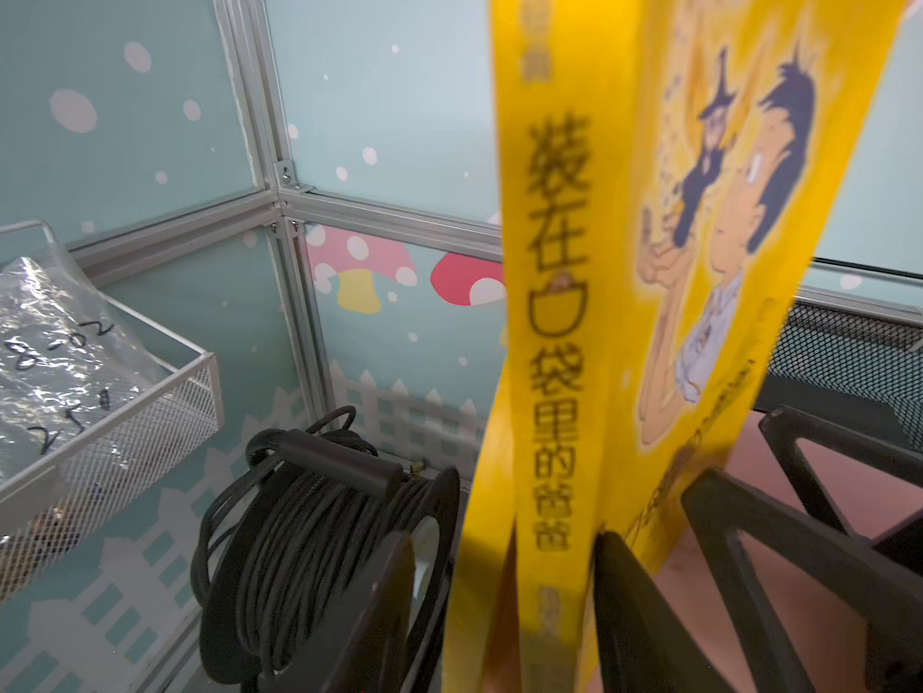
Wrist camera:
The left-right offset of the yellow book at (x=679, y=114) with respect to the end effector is 2.9 centimeters right.
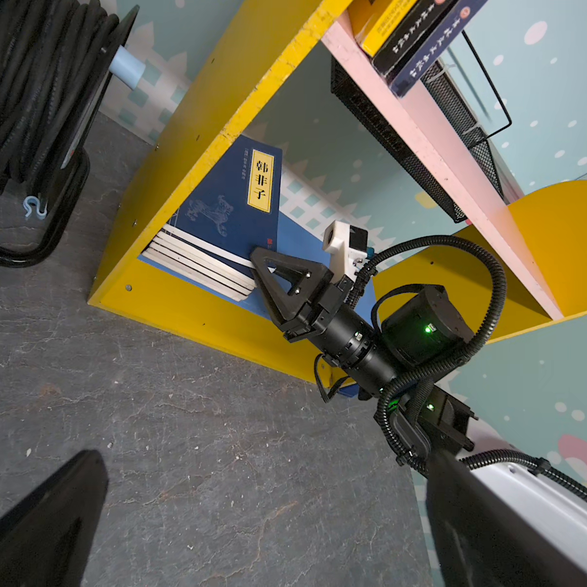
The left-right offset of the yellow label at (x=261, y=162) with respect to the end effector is 0.1 centimeters right.
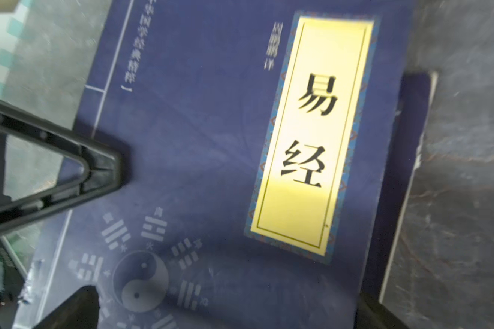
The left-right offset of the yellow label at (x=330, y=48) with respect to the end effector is 4.5 centimeters right.
